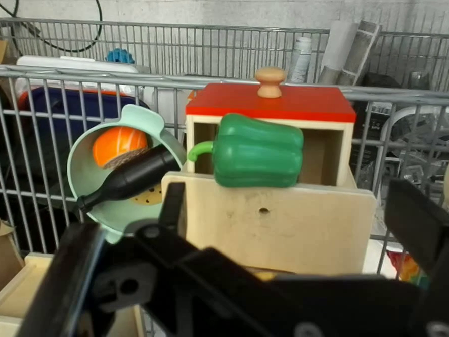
Does the green pepper have a width larger than 0.09 meters? Answer yes or no.

no

How long does the green pepper measure from end to end? A rough figure will do.

about 0.07 meters

I'd like the distance from the camera to the black bottle. A rough figure will do.

about 0.34 meters

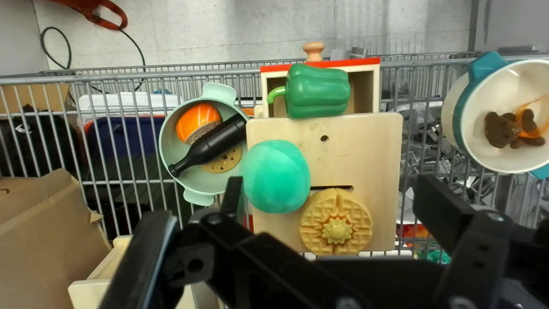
Does the orange ball have a width larger than 0.08 meters? Answer yes or no.

no

How long does the orange ball measure from end to end? A rough figure will do.

about 0.06 meters

I'd like the distance from the camera to the glossy green pepper. A rough figure will do.

about 0.27 meters

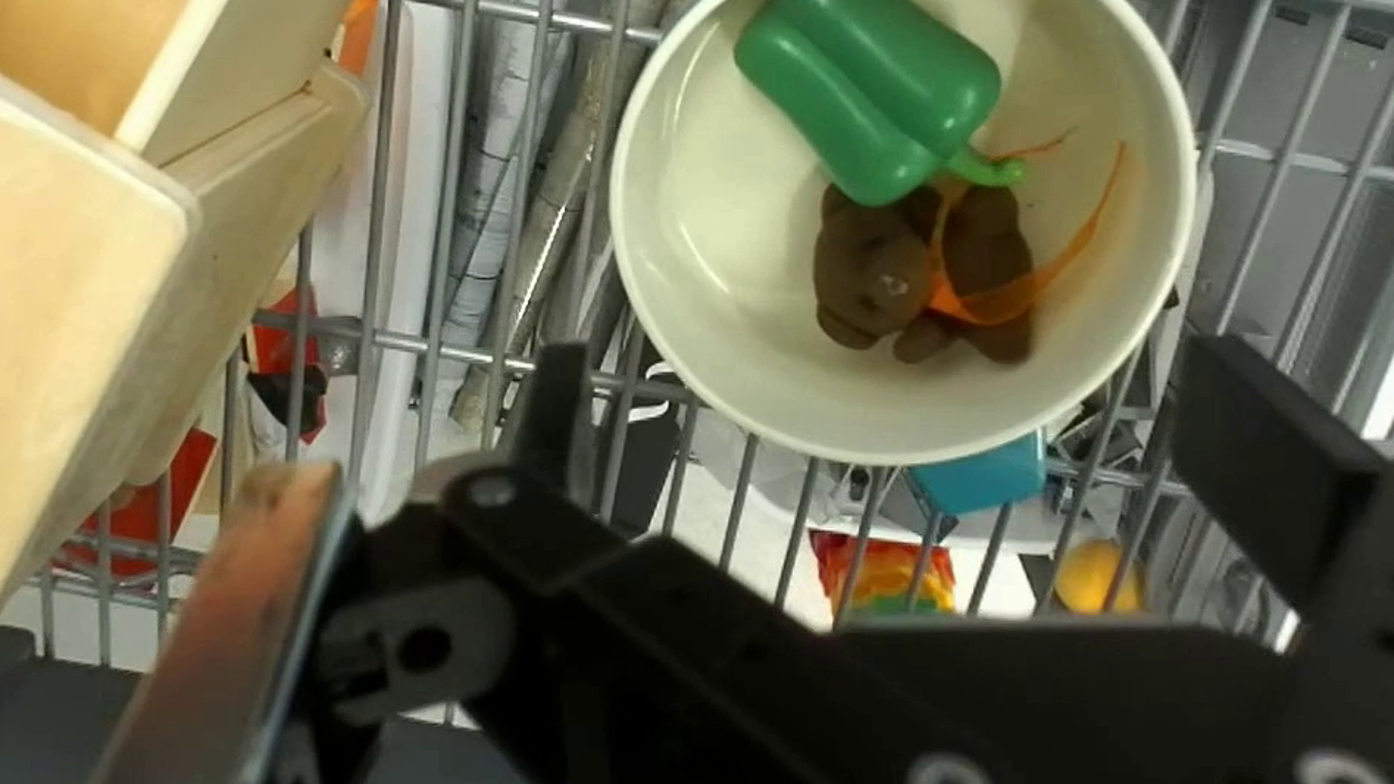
I'd like the distance from the camera to the white bowl at [719, 177]. A rough figure will do.

about 0.26 meters

